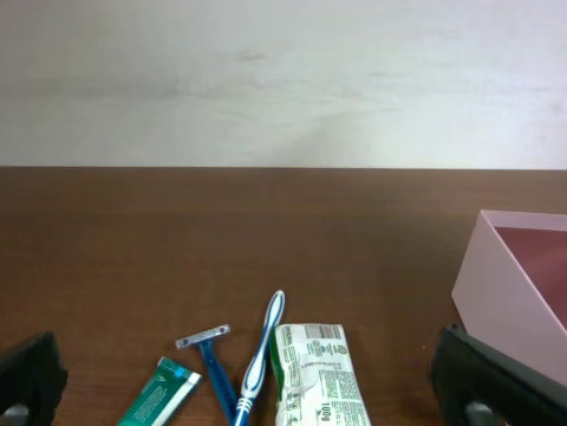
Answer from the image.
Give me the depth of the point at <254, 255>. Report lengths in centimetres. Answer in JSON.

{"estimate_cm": 42}

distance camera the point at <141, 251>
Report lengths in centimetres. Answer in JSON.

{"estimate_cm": 42}

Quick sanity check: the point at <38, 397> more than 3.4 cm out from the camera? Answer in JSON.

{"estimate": true}

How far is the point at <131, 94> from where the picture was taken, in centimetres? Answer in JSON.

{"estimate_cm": 57}

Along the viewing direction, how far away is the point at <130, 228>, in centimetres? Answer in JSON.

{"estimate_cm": 46}

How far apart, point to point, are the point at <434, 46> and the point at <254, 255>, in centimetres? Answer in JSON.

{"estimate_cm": 39}

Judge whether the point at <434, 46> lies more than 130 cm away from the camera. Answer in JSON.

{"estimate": false}

